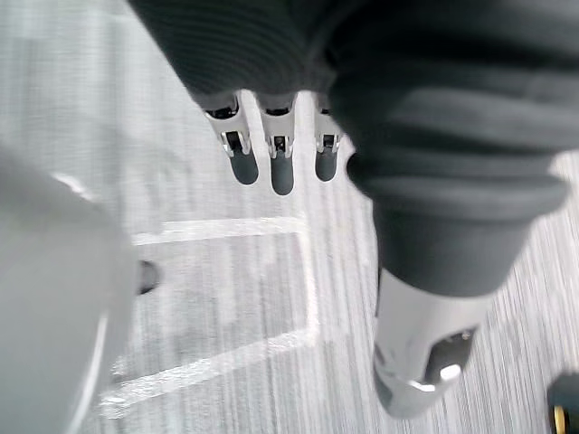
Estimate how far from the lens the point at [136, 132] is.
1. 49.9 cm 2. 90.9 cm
1.
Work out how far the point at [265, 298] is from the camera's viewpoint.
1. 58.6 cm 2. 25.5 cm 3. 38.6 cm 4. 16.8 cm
1.
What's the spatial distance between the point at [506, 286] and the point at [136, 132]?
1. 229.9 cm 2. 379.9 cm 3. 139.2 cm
3.
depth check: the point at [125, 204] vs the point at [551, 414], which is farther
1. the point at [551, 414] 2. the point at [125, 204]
1.
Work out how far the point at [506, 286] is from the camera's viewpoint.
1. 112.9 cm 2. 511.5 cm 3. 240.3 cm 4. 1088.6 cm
1.
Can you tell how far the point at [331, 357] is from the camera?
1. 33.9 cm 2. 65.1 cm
2.
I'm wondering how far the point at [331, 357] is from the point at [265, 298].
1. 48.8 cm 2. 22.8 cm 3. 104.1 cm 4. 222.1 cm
2.
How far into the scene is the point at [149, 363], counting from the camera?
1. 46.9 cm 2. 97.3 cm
1.
